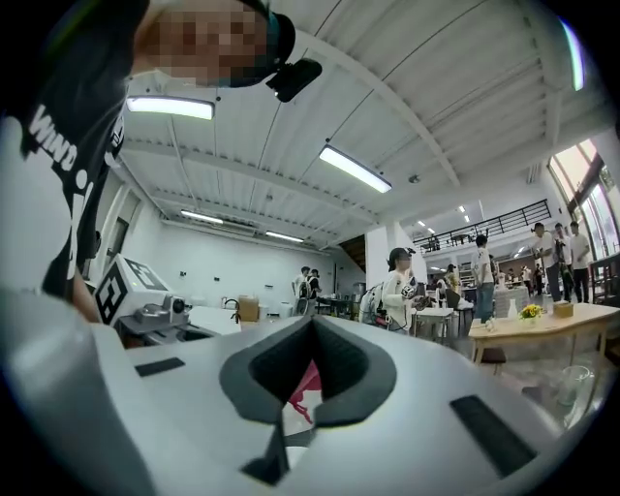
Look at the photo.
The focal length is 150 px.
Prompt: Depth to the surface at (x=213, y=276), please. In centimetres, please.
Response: Close to 404.7cm.

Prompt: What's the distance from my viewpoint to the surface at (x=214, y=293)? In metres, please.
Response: Approximately 3.963m.

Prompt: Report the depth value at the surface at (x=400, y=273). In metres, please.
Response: I'd estimate 1.250m.

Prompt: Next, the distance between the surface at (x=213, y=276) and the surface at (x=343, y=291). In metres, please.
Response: 4.242m

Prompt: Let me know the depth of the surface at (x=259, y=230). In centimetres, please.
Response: 435.3cm from the camera.

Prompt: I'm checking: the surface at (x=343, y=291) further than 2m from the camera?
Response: Yes.

